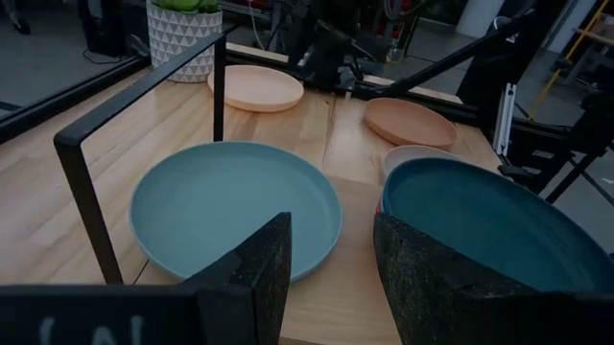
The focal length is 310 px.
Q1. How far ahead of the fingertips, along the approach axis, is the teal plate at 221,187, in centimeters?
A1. 19.0 centimeters.

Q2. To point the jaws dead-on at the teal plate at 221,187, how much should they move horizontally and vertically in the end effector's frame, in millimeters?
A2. Left 99 millimeters, down 62 millimeters.

